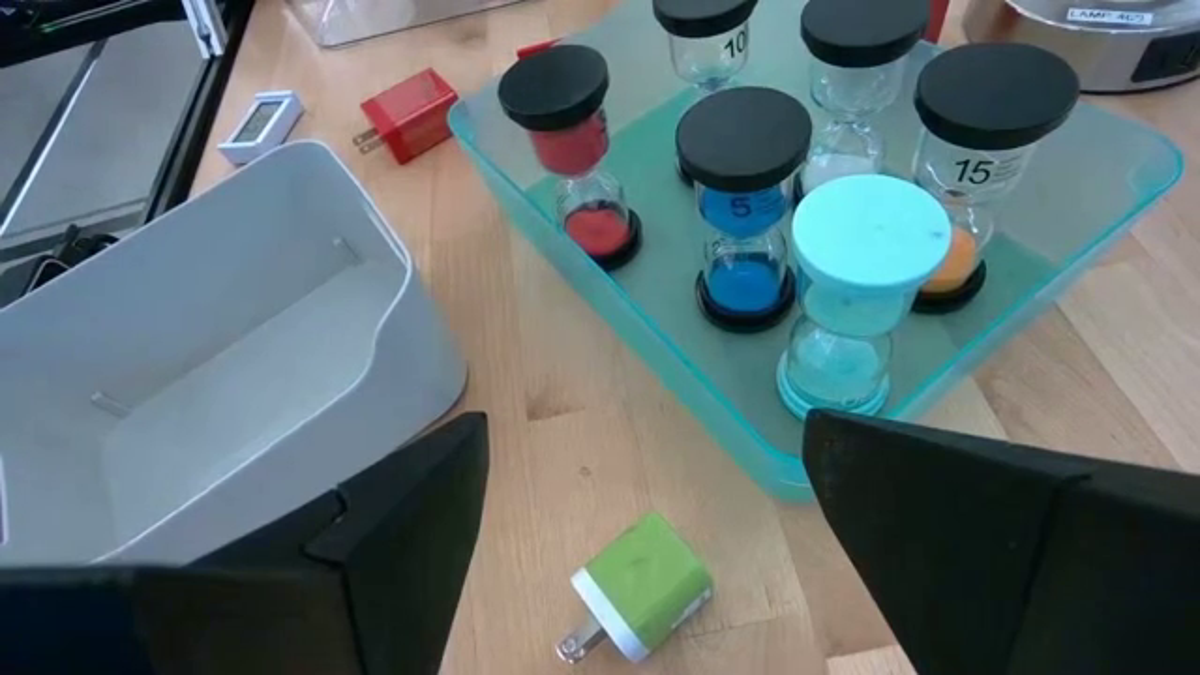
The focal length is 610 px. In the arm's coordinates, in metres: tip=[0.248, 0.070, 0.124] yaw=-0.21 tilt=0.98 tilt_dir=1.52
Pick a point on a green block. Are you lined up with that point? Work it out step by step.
Green block: pixel (638, 576)
Spot straight below the gripper: (705, 581)
Offset right in the image ≈ -0.021 m
Offset up in the image ≈ 0.002 m
Image right, in the arm's axes = (cos(yaw), sin(yaw)) = (cos(-0.21), sin(-0.21)) = (0.978, -0.208)
Image up, in the arm's axes = (-sin(yaw), cos(yaw)) = (0.208, 0.978)
Move = offset right × image right + offset up × image up = -0.021 × (0.978, -0.208) + 0.002 × (0.208, 0.978) = (-0.020, 0.006) m
New position = tip + move = (0.248, 0.070) + (-0.020, 0.006) = (0.228, 0.076) m
Distance to move = √((-0.020)² + 0.006²) = 0.021 m
Lined up (within 0.02 m)? 0.021 ≥ 0.02, so no
